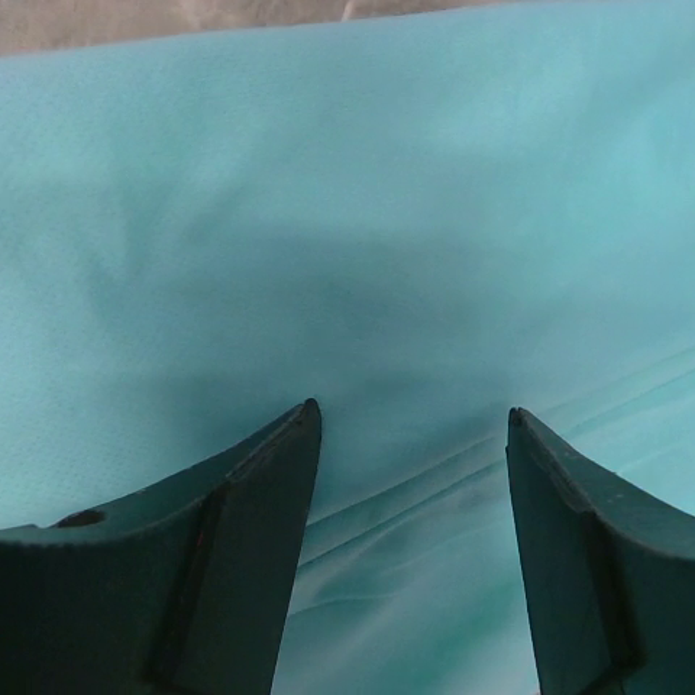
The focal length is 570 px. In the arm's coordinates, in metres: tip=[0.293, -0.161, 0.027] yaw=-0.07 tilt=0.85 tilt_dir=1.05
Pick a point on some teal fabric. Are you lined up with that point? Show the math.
Teal fabric: at (610, 217)
Going straight down, the gripper lands at: (384, 403)
Error right in the picture ~ 0.079 m
Error up in the picture ~ 0.057 m
Picture right, in the arm's axes = (cos(yaw), sin(yaw)) = (cos(-0.07), sin(-0.07)) = (0.998, -0.070)
Picture up, in the arm's axes = (-sin(yaw), cos(yaw)) = (0.070, 0.998)
Move = error right * picture right + error up * picture up = 0.079 * (0.998, -0.070) + 0.057 * (0.070, 0.998) = (0.083, 0.051) m
Target = tip + move = (0.293, -0.161) + (0.083, 0.051) = (0.376, -0.110) m
Distance to move = sqrt(0.083**2 + 0.051**2) = 0.097 m
Lined up (within 0.02 m)? 0.097 >= 0.02, so no
